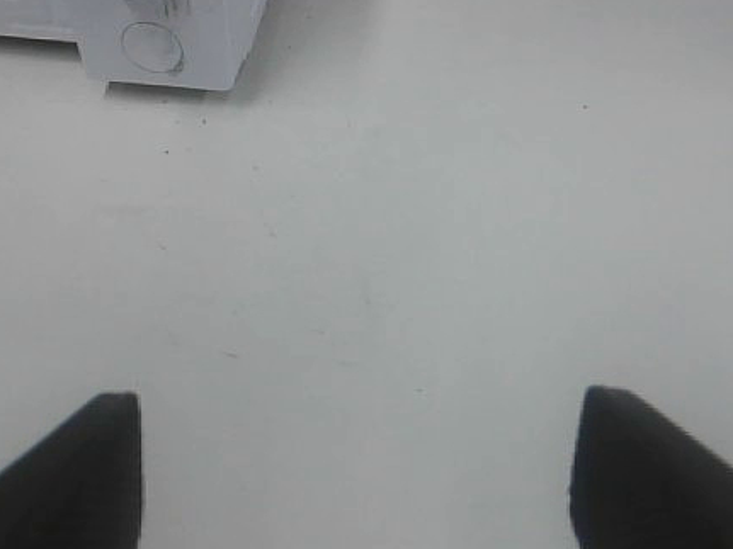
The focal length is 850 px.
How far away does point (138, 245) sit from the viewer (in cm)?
46.4

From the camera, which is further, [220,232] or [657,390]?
[220,232]

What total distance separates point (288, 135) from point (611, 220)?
20.0 centimetres

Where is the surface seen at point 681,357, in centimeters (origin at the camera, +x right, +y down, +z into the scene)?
(15.6, 4.1, 42.8)

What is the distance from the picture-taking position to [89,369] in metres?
0.415

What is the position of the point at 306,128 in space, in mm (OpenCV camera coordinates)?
(-37, -92, 528)

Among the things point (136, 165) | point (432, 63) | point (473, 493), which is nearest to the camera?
point (473, 493)

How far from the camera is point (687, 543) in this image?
0.090 meters

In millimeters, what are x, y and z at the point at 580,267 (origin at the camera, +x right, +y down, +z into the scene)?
(116, -4, 463)

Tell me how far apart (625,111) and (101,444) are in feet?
1.649

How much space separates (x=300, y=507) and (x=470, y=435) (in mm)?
84

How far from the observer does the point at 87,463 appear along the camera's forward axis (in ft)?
0.317

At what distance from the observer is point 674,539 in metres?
0.093

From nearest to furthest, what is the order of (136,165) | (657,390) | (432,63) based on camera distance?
(657,390)
(136,165)
(432,63)

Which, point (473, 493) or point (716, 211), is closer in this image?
point (473, 493)

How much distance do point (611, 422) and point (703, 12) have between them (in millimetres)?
592

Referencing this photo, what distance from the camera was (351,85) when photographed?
55.6 cm

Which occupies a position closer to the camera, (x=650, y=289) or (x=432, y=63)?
(x=650, y=289)

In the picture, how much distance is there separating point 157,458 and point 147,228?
0.461 feet

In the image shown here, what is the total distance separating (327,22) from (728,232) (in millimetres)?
303

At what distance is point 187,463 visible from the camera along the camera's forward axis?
38.6 cm

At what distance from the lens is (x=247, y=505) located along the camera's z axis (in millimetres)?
374

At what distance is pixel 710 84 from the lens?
56.5 cm
